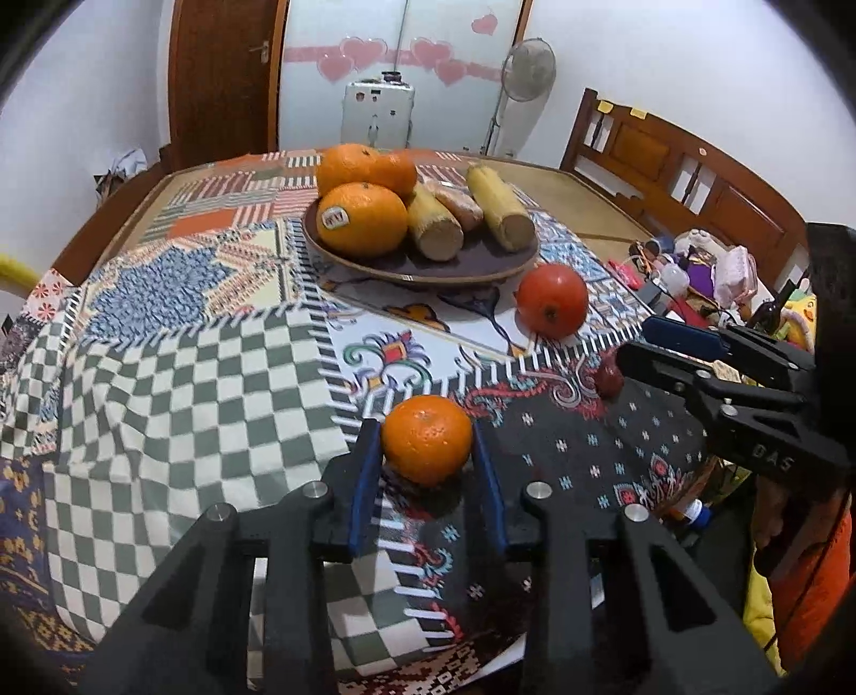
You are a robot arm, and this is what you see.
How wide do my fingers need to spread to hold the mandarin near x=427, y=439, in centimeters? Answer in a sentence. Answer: The real-world width of the mandarin near x=427, y=439 is close to 3.3 centimeters.
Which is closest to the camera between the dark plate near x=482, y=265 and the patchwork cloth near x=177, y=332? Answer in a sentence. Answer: Of the dark plate near x=482, y=265 and the patchwork cloth near x=177, y=332, the one in front from the camera's view is the patchwork cloth.
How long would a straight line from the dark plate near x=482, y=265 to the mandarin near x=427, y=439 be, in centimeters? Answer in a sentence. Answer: The straight-line distance between the dark plate near x=482, y=265 and the mandarin near x=427, y=439 is 16.4 centimeters.
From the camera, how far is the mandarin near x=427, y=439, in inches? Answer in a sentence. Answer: The depth of the mandarin near x=427, y=439 is 4.2 inches.
